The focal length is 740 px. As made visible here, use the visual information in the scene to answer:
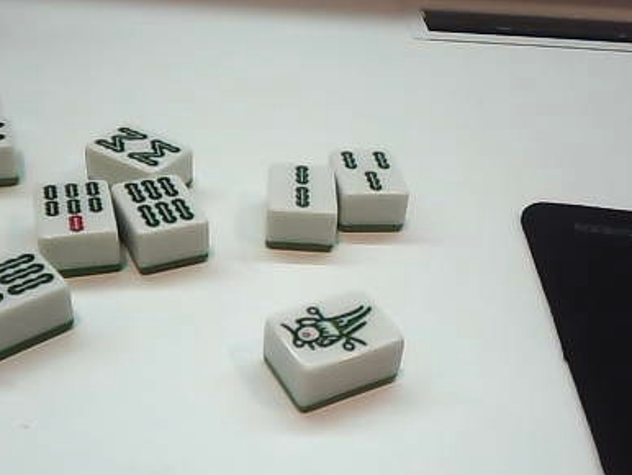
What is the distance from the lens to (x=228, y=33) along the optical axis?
56.4 centimetres

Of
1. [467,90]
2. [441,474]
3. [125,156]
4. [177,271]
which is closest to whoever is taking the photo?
[441,474]

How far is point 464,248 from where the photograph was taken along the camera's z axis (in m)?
0.362

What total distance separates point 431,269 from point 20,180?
8.26 inches

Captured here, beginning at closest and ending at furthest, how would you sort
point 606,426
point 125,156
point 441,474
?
1. point 441,474
2. point 606,426
3. point 125,156

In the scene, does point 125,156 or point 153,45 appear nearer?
point 125,156

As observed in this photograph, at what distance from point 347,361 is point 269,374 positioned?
0.116 ft

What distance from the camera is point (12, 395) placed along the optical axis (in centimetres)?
25.9

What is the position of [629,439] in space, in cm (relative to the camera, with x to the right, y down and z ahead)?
(11.2, 7.2, 26.8)

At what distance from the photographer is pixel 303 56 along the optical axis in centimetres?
54.0

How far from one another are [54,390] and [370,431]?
0.376ft

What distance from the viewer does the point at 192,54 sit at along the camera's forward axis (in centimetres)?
52.6

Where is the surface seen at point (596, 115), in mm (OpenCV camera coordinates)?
(183, -79, 500)

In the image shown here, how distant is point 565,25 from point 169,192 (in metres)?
0.442

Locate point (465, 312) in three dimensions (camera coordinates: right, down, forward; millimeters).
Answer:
(64, 32, 321)

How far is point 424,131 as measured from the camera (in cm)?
46.0

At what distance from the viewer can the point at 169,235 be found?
0.316 m

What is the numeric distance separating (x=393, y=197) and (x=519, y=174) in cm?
10.5

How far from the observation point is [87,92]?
463mm

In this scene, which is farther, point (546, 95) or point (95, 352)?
point (546, 95)

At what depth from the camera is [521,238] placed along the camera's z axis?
1.224 ft

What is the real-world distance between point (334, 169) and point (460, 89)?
18.3cm

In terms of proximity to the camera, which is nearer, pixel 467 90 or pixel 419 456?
pixel 419 456
